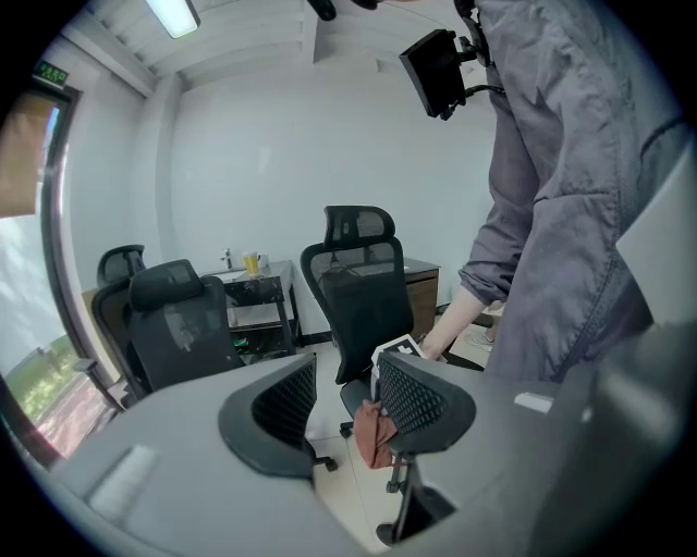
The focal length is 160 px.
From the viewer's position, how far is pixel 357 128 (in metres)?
1.103

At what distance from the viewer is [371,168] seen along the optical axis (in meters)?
1.216

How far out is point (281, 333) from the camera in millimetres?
1170

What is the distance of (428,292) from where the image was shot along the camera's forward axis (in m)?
1.110

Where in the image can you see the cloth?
(373, 434)

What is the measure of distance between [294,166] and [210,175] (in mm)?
689

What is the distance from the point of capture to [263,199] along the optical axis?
3.640 ft

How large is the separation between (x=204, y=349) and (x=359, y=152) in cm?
163.2

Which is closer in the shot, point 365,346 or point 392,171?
point 365,346

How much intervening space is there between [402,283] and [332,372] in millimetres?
937

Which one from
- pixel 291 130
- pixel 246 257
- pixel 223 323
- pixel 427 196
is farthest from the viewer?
pixel 427 196

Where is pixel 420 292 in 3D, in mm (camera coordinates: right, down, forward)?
(505, 110, 1082)

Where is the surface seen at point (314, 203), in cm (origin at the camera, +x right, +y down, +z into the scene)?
(-26.1, -56.2, 120.4)

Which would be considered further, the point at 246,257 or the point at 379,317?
the point at 246,257

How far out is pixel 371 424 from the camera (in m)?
0.277

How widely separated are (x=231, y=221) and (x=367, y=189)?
1.115 meters

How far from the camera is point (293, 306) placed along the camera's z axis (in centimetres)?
136.5

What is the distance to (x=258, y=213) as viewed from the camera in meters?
1.129
